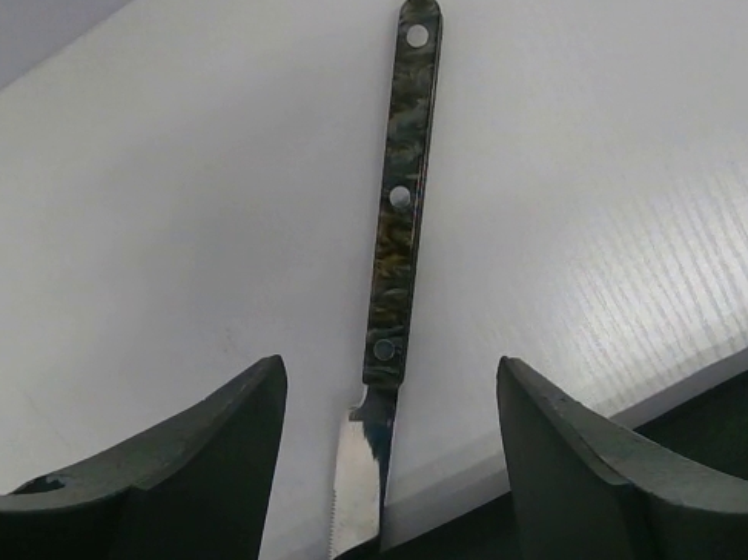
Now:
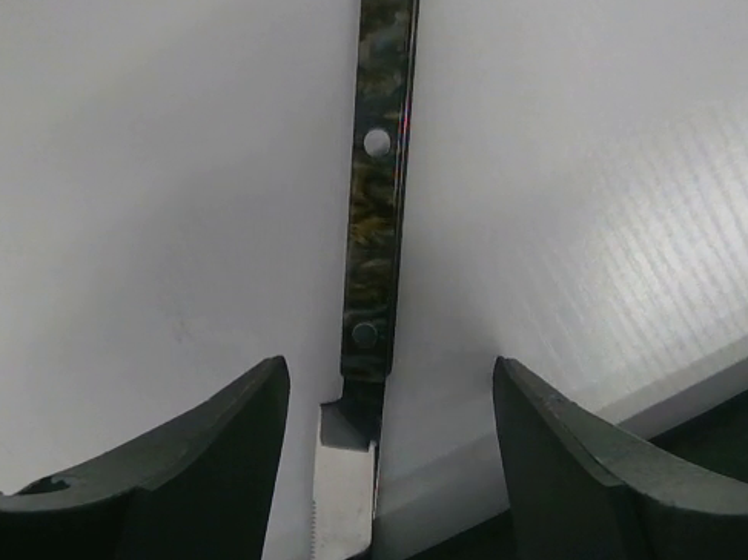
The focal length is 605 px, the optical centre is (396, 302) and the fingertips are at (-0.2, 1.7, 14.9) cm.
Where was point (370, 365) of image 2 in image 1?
[387, 375]
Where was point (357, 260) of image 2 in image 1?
[380, 288]
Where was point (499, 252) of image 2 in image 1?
[494, 286]
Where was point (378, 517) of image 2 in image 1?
[388, 506]
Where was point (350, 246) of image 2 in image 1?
[375, 275]
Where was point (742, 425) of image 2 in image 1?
[684, 428]
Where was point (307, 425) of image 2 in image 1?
[331, 424]
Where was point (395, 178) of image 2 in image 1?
[413, 224]
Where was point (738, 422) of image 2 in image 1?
[680, 425]
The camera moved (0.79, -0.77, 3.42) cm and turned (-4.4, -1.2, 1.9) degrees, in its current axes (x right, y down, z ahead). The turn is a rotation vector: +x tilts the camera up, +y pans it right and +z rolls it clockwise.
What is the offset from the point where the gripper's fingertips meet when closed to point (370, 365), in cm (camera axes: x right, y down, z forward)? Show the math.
Same point in image 1: (387, 375)
Lens distortion: small
Without the rotation = (387, 375) rotated by (4.4, 1.2, -1.9) degrees = (401, 328)
Parallax in y = 328 - 365 = -37 px
Pixels from centre = 328 - 302 = 26 px
Depth = (focal length · move down - pixels from centre · move ahead) / parallax = (605 · (-0.77) - 26 · 3.42) / (-37) = (-465.85 - 88.92) / (-37) = -554.77 / (-37) = 15.0 cm
Right of the camera = (x - centre x) · depth / focal length = (370 - 396) · 15.0 / 605 = -0.6 cm
Down from the camera = (y - centre y) · depth / focal length = (365 - 302) · 15.0 / 605 = 1.6 cm
Offset = (right, down, depth) - fingertips = (-0.6, 1.6, 15.0) - (-0.2, 1.7, 14.9) = (-0.4, -0.1, 0.1) cm
Is that point where the fingertips would close? yes
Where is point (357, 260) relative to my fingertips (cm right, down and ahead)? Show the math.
Same point in image 1: (380, 288)
Lens distortion: small
Without the rotation = (380, 288) rotated by (4.4, 1.2, -1.9) degrees = (391, 242)
Parallax in x = 391 - 357 = 34 px
Pixels from centre = 391 - 396 = -5 px
Depth = (focal length · move right - pixels from centre · move ahead) / parallax = (605 · 0.79 - (-5) · 3.42) / 34 = (477.95 - (-17.1)) / 34 = 495.05 / 34 = 14.6 cm
Right of the camera = (x - centre x) · depth / focal length = (357 - 396) · 14.6 / 605 = -0.9 cm
Down from the camera = (y - centre y) · depth / focal length = (260 - 302) · 14.6 / 605 = -1.0 cm
Offset = (right, down, depth) - fingertips = (-0.9, -1.0, 14.6) - (-0.2, 1.7, 14.9) = (-0.7, -2.7, -0.3) cm
Is that point where the fingertips would close? no
